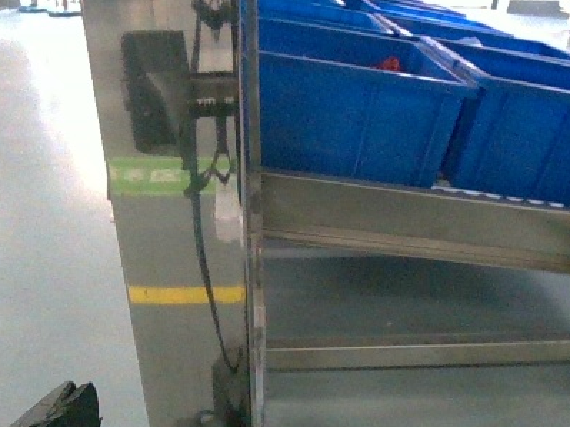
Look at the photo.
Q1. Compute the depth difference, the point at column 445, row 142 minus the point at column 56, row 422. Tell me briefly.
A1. Around 77.5 centimetres deeper.

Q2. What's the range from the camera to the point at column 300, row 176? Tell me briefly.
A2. Roughly 82.3 centimetres from the viewpoint.

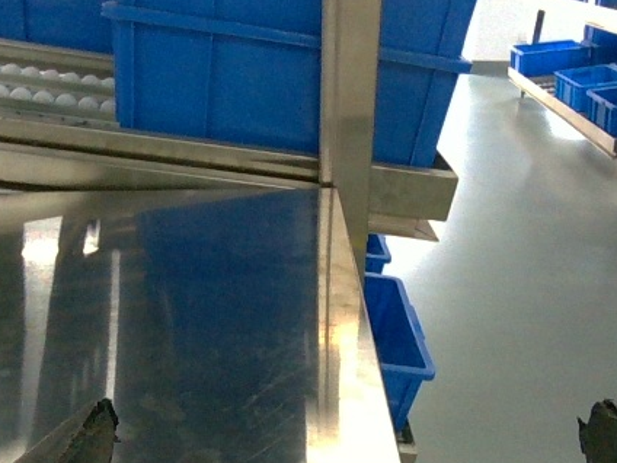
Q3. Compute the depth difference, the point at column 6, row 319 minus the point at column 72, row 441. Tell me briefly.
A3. Around 40.0 centimetres deeper.

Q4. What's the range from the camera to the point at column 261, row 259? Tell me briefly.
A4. Roughly 59.5 centimetres from the viewpoint.

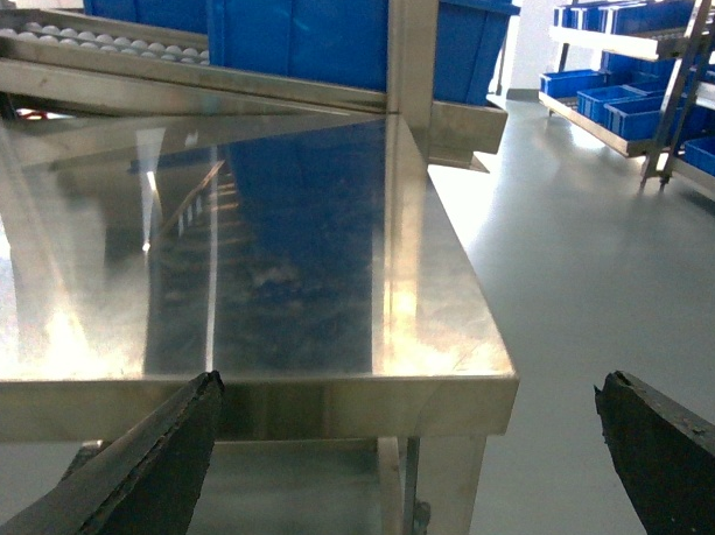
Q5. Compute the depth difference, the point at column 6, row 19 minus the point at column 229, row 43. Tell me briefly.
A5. Around 22.0 centimetres deeper.

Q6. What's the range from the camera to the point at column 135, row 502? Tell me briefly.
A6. Roughly 6.9 centimetres from the viewpoint.

